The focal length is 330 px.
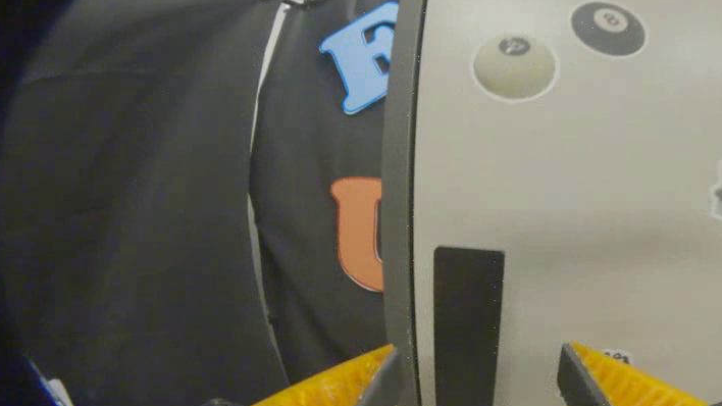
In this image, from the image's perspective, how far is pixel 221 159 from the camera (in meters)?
0.835

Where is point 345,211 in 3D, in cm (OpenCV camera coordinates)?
(-3.8, 2.3, 77.8)

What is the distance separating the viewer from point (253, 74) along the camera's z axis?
2.920 feet

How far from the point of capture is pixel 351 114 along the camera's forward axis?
0.798 m

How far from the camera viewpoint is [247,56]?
86.8 centimetres

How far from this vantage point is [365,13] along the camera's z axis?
810 mm

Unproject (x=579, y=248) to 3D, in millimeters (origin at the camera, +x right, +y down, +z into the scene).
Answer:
(120, 29, 152)

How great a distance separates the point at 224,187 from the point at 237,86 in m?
0.328

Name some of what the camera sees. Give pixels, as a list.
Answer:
- pale grey shoe cabinet door (626,207)

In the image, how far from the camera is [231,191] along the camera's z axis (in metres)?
0.853

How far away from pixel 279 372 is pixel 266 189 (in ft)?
2.007

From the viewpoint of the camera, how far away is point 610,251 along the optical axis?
142 millimetres

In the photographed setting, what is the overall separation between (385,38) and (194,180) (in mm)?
636

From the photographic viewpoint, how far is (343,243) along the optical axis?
30.58 inches

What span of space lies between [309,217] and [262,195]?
0.577 feet
